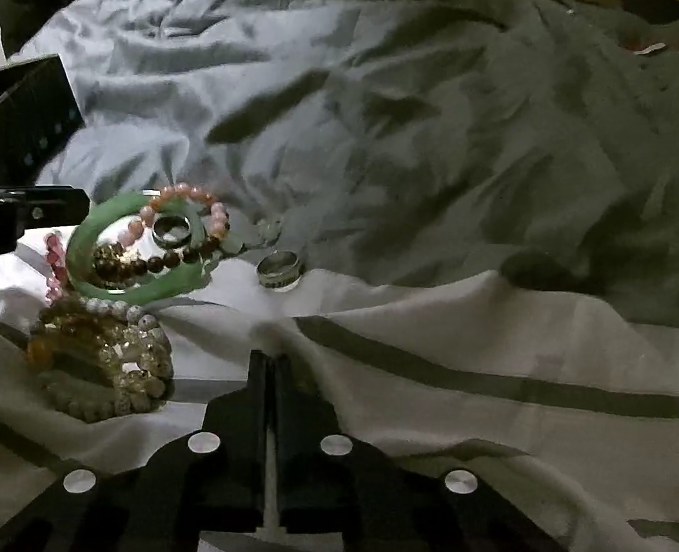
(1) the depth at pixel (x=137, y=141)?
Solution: Roughly 225mm
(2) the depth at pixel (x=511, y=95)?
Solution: Roughly 266mm
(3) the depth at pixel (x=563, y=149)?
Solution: Roughly 218mm
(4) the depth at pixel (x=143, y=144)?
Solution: Roughly 221mm
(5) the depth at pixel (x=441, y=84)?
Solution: Roughly 272mm
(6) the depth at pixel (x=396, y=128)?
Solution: Roughly 230mm
